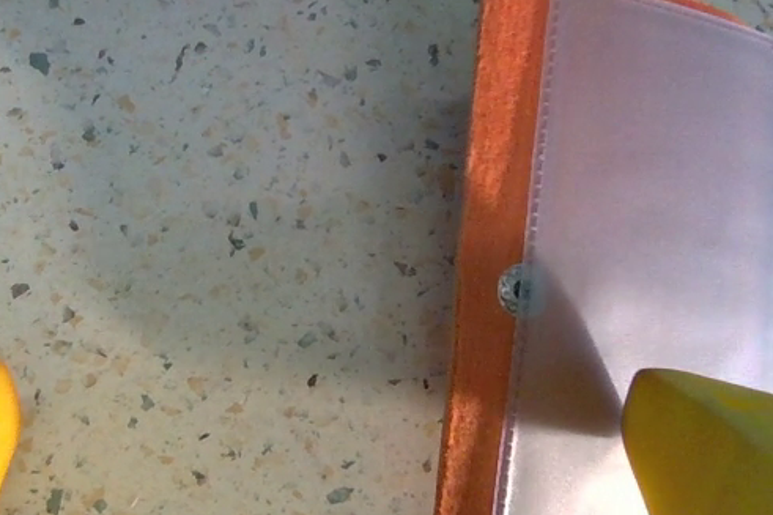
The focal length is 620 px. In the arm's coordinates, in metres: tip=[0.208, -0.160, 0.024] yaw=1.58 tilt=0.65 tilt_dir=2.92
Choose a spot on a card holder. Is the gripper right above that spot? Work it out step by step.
Card holder: at (641, 208)
Going straight down, the gripper lands at: (304, 383)
Offset right in the image: about 0.050 m
Offset up in the image: about 0.030 m
Image right, in the arm's axes = (cos(yaw), sin(yaw)) = (cos(1.58), sin(1.58)) = (-0.009, 1.000)
Image up, in the arm's axes = (-sin(yaw), cos(yaw)) = (-1.000, -0.009)
Move = offset right * image right + offset up * image up = 0.050 * (-0.009, 1.000) + 0.030 * (-1.000, -0.009) = (-0.030, 0.050) m
Goal = tip + move = (0.208, -0.160) + (-0.030, 0.050) = (0.178, -0.110) m
Length of the move = sqrt((-0.030)^2 + 0.050^2) = 0.058 m
Lined up (within 0.02 m)? 0.058 >= 0.02, so no
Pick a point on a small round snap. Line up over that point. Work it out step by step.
Small round snap: at (518, 288)
Going straight down, the gripper lands at: (304, 383)
Offset right in the image: about 0.028 m
Offset up in the image: about 0.017 m
Image right, in the arm's axes = (cos(yaw), sin(yaw)) = (cos(1.58), sin(1.58)) = (-0.009, 1.000)
Image up, in the arm's axes = (-sin(yaw), cos(yaw)) = (-1.000, -0.009)
Move = offset right * image right + offset up * image up = 0.028 * (-0.009, 1.000) + 0.017 * (-1.000, -0.009) = (-0.017, 0.028) m
Goal = tip + move = (0.208, -0.160) + (-0.017, 0.028) = (0.191, -0.132) m
Length of the move = sqrt((-0.017)^2 + 0.028^2) = 0.033 m
Already lined up (within 0.02 m)? 0.033 >= 0.02, so no
